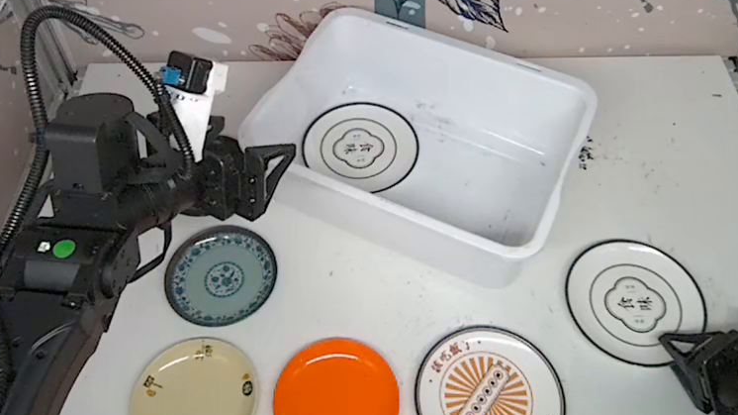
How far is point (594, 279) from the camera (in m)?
0.971
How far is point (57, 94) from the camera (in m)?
1.280
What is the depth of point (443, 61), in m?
1.052
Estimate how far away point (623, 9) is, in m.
1.204
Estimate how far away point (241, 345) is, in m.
0.921
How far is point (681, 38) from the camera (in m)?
1.222
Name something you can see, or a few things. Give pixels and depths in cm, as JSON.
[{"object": "white plate orange sunburst", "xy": [489, 401], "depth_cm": 87.0}, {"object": "green blue floral plate", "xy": [220, 275], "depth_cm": 98.5}, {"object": "white plastic bin", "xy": [462, 158], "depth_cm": 111.6}, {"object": "cream yellow plate", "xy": [194, 399], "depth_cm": 88.2}]
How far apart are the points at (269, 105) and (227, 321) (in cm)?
29.1
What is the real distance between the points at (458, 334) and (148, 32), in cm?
72.6
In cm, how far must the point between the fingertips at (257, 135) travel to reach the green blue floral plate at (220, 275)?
32.6
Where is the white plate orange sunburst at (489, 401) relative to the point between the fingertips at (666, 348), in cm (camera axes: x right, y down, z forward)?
-22.8, 5.4, -3.4
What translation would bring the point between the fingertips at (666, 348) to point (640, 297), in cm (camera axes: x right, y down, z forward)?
-1.3, -5.1, 5.2
